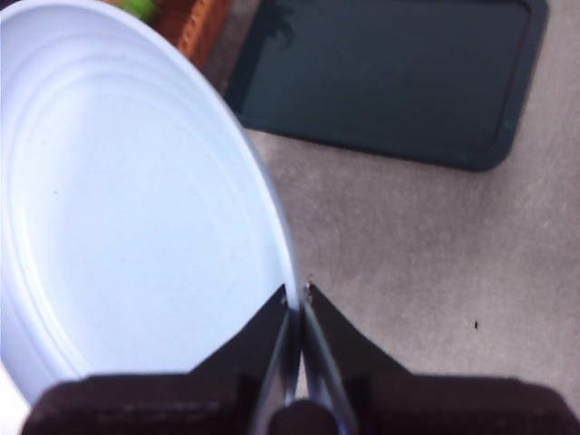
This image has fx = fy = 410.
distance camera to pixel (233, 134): 5 inches.
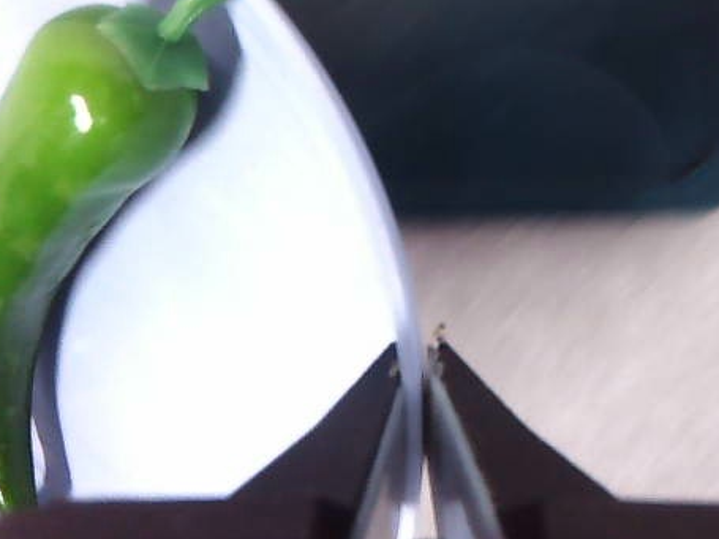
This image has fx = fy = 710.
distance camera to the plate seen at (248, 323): 6 inches.
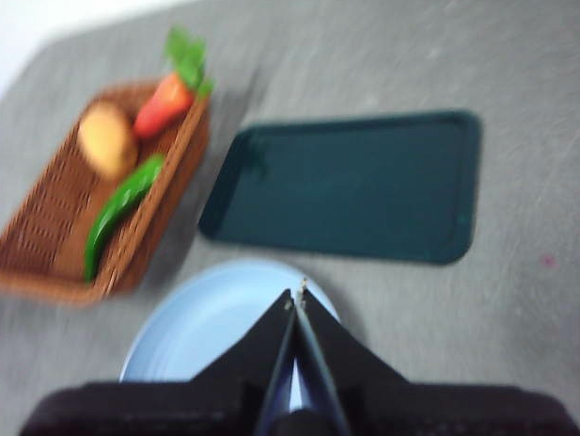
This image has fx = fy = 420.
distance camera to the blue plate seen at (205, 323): 15 inches.
